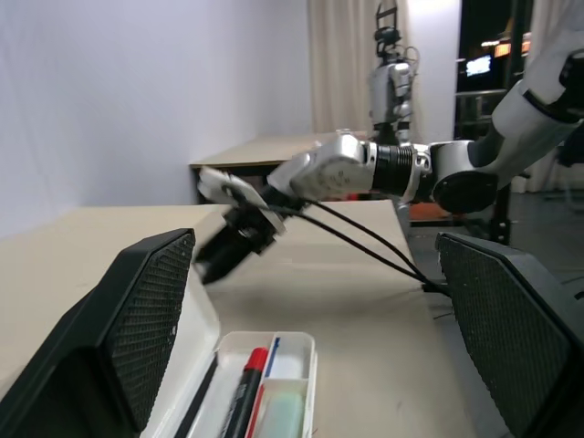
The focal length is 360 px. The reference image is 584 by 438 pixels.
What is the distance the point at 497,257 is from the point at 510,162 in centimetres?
33.1

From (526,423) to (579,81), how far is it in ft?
1.051

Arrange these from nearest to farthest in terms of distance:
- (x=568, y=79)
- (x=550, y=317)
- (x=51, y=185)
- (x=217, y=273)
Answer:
1. (x=550, y=317)
2. (x=568, y=79)
3. (x=217, y=273)
4. (x=51, y=185)

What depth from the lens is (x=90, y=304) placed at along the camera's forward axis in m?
0.062

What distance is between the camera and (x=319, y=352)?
1.033 feet

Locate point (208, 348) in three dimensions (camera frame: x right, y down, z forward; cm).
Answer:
(-7.5, 11.3, 32.7)

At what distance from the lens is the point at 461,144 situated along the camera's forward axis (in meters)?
0.386

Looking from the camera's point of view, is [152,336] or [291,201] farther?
[291,201]

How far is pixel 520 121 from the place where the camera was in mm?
324

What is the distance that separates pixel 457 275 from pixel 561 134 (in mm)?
311

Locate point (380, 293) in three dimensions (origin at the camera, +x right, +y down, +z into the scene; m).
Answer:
(0.097, 0.076, 0.394)

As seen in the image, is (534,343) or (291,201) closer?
(534,343)

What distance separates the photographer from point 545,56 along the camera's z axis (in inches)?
11.91

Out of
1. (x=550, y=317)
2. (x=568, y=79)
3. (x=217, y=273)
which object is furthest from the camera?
(x=217, y=273)

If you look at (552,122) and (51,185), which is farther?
(51,185)

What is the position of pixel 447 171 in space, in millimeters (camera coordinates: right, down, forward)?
(164, -56, 377)

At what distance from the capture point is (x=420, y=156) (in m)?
0.392

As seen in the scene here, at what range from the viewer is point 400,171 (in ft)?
1.274

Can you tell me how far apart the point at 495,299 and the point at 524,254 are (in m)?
0.011

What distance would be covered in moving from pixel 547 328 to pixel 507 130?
337 millimetres

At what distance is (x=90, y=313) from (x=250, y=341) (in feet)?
0.924

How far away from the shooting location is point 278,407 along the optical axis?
0.838 feet

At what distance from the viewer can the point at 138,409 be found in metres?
0.069
